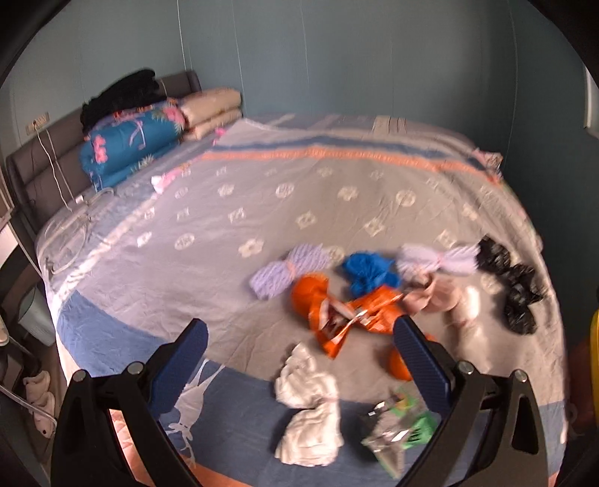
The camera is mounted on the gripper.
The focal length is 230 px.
Q1. From where this photo was taken, how far away is pixel (149, 222)? Tell me briefly.
A1. From the viewpoint of this photo, pixel (149, 222) is 55.2 cm away.

Q2. From where this photo was taken, how far away is pixel (214, 364)? Tell me briefly.
A2. From the viewpoint of this photo, pixel (214, 364) is 25.9 cm away.

Q3. From where this photo was taken, how far away is pixel (319, 145)? Tell me briefly.
A3. From the viewpoint of this photo, pixel (319, 145) is 70.7 cm away.

Q4. From where this photo was taken, how far away is pixel (252, 444)? Tell me briefly.
A4. From the viewpoint of this photo, pixel (252, 444) is 18.6 cm away.

Q5. From where this photo was taken, how far away is pixel (397, 105)? Tell me briefly.
A5. From the viewpoint of this photo, pixel (397, 105) is 121.3 cm away.

Q6. From where this photo was taken, how far away is pixel (465, 178)? Tell me briefly.
A6. From the viewpoint of this photo, pixel (465, 178) is 49.0 cm away.

Q7. If you measured straight from pixel (319, 145) to pixel (149, 222) with a ruler, what would you get? Tell me briefly.
A7. The 3D distance between pixel (319, 145) and pixel (149, 222) comes to 58.9 cm.

